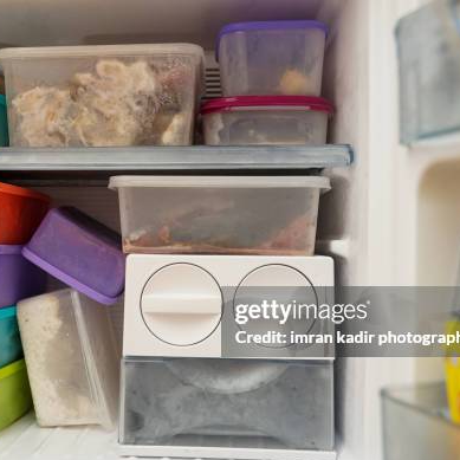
So how far away from us is the plastic storage container at 218,214 in this picture (cm)? Answer in a sentence.
I'd say 83 centimeters.
Distance between the plastic storage container at 218,214 and the frosted plastic lid at 220,181 please
[cm] Answer in a sentence.
I get 3 centimeters.
What is the distance between the point at 138,304 and the point at 117,53, measured point to point (cm)? Tell me briefly.
About 26 centimeters apart.
Guess how far the frosted plastic lid at 220,181 is from the lens. [cm] Tell me briefly.
About 82 centimeters from the camera.
How far back from the lens is the point at 117,53 (cm)? Tell me briefly.
Depth: 86 centimeters.
Check whether the distance from the camera to the point at 138,304 exceeds 40 centimeters.
yep
